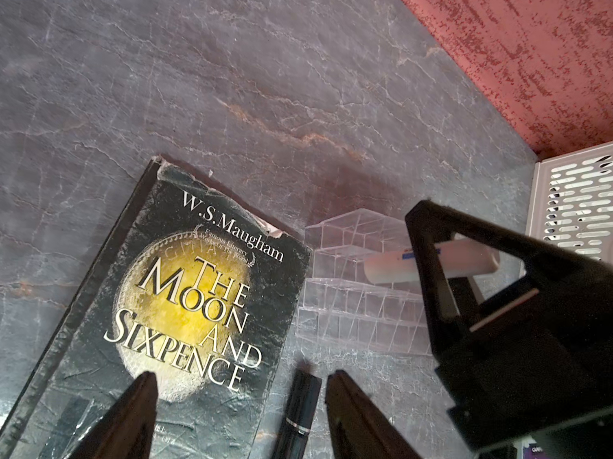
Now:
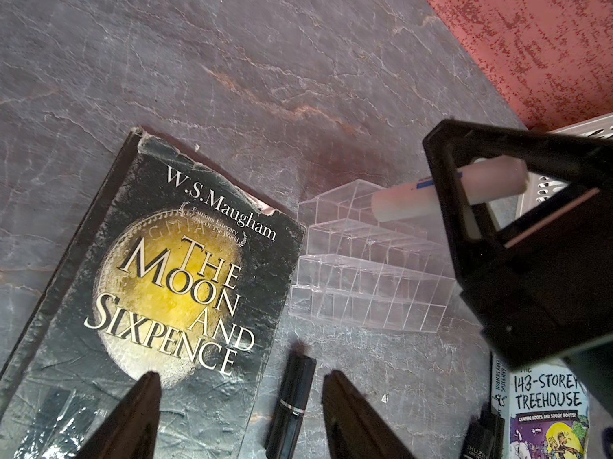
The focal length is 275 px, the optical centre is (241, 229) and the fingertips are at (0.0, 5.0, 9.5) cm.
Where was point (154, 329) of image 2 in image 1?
[167, 344]
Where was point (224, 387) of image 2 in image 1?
[232, 403]
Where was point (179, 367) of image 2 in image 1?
[190, 381]
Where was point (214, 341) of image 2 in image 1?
[223, 357]
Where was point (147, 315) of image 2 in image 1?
[161, 330]
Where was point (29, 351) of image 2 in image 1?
[53, 361]
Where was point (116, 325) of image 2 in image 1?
[132, 339]
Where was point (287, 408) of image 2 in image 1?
[292, 426]
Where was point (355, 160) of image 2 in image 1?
[361, 184]
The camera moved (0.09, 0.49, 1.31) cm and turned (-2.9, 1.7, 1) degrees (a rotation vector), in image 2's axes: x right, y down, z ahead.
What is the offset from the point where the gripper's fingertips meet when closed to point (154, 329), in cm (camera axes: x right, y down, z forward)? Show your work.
Match in image 1: (167, 344)
Lens distortion: small
Without the rotation = (167, 344) rotated by (2.9, -1.7, -1) degrees = (162, 330)
Disparity in x = 162 - 154 = 8 px, too small to triangulate
Depth: about 17.5 cm
Right of the camera: about -5.6 cm
Down from the camera: about 6.0 cm
From the fingertips = (right, down, depth) - fingertips = (-5.6, 6.0, 17.5) - (0.0, 5.0, 9.5) = (-5.6, 1.0, 8.0) cm
Between the fingers? no
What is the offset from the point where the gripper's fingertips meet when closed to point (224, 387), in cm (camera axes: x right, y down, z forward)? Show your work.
Match in image 1: (232, 403)
Lens distortion: small
Without the rotation = (232, 403) rotated by (2.9, -1.7, -1) degrees = (227, 384)
Disparity in x = 227 - 224 = 3 px, too small to triangulate
Depth: about 18.8 cm
Right of the camera: about -1.2 cm
Down from the camera: about 10.2 cm
From the fingertips = (right, down, depth) - fingertips = (-1.2, 10.2, 18.8) - (0.0, 5.0, 9.5) = (-1.2, 5.2, 9.3) cm
Between the fingers? no
